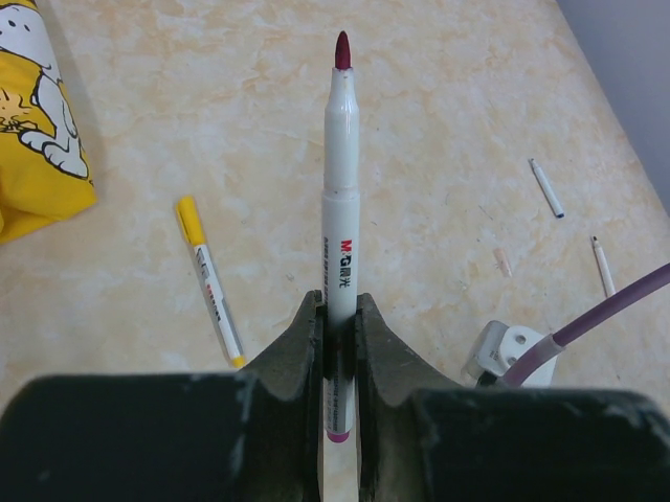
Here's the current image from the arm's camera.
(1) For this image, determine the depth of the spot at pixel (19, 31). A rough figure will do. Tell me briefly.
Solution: Roughly 271 mm from the viewpoint.
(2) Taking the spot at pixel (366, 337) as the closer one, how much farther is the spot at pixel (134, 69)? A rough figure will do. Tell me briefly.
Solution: Approximately 249 mm.
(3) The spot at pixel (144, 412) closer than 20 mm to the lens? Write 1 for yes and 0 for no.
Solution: 0
